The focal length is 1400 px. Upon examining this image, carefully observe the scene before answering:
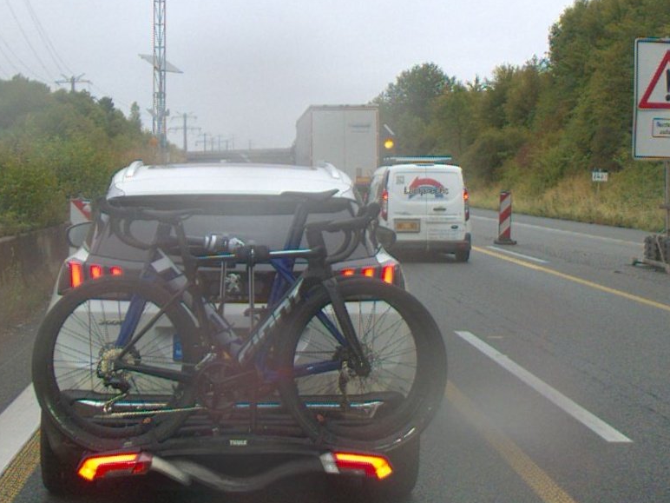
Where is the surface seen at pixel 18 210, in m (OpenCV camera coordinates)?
(-3.95, -0.48, 17.34)

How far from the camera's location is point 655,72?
80.9ft

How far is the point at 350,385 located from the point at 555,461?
2.19 m

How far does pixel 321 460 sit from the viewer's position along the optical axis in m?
5.48

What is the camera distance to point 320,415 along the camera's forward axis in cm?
559

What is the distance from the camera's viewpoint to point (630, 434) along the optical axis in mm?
8682

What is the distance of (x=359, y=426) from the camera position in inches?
238

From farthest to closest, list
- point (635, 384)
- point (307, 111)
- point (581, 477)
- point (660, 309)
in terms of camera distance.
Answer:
point (307, 111)
point (660, 309)
point (635, 384)
point (581, 477)

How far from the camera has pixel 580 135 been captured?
77.1 meters

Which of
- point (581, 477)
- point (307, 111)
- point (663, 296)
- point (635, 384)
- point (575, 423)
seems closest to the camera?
point (581, 477)

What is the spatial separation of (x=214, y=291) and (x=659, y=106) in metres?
19.8

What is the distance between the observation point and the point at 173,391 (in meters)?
6.12

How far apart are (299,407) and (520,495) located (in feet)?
5.84

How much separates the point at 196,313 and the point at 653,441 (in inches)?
140

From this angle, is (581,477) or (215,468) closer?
(215,468)

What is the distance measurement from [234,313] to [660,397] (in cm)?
485

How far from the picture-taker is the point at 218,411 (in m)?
5.52

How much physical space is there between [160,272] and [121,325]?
0.59 m

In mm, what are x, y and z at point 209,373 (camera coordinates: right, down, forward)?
(-495, 457, 5541)

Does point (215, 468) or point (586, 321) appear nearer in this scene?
point (215, 468)

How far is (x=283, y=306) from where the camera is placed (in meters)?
5.83

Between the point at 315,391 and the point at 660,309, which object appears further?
the point at 660,309

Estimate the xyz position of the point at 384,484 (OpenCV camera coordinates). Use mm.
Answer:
(189, 865, 5557)
